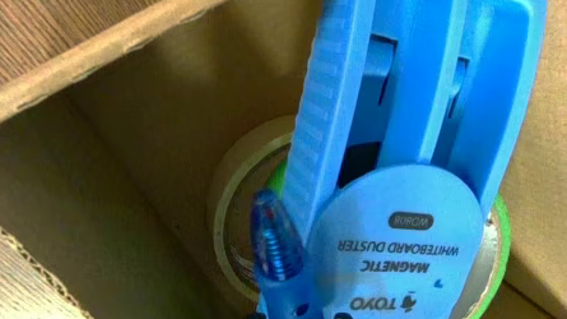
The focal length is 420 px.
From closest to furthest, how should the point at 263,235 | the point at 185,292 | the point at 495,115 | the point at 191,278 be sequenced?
the point at 263,235
the point at 495,115
the point at 185,292
the point at 191,278

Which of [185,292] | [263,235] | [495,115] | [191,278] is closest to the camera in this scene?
[263,235]

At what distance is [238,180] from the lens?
0.160 m

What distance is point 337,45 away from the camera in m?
0.090

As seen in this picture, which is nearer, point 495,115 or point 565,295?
point 495,115

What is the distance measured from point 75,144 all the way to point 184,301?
0.218 feet

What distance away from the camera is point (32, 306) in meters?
0.187

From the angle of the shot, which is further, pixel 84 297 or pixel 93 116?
pixel 93 116

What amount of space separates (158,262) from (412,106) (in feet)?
0.348

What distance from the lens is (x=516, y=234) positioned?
0.170m

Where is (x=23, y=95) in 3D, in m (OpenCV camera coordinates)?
(-0.042, -0.010, 0.070)

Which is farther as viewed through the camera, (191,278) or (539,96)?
(191,278)

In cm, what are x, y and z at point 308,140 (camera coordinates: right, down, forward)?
(0.6, -0.4, 9.8)

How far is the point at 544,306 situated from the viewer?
0.181m

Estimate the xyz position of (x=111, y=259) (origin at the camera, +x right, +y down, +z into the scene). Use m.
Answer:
(-0.047, 0.028, 0.114)

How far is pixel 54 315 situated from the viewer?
19.1 centimetres

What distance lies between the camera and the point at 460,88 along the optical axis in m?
0.107

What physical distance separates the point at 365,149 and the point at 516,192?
87mm

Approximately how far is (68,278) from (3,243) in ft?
0.373

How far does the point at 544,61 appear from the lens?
0.366ft

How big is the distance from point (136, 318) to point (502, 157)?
10.4 centimetres

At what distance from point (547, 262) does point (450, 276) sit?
0.265 feet

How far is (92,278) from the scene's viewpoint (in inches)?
3.84
